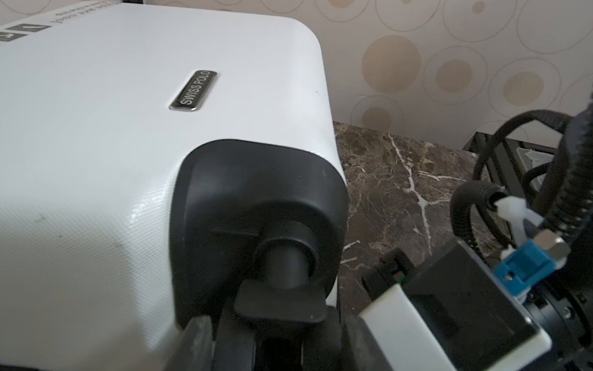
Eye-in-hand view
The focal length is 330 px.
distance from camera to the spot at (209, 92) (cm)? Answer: 16.2
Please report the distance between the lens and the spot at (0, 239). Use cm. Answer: 9.9
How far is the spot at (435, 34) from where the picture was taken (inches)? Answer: 22.6
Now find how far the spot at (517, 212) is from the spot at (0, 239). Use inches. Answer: 6.9
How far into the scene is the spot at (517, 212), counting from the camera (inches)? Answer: 5.2
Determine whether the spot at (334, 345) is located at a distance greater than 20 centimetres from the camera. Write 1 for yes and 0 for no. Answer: 0
